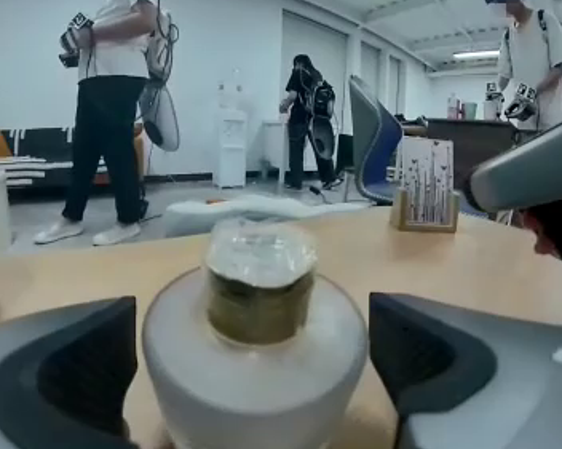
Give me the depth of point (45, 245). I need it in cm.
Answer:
I'd say 98.7 cm.
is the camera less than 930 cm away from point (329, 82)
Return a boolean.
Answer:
True
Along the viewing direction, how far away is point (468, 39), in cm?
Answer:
Somewhere near 328.4 cm.
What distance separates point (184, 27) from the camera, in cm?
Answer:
Somewhere near 216.7 cm.
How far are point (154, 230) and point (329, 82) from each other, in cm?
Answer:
Approximately 393.4 cm.
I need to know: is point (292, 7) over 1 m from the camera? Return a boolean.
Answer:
True
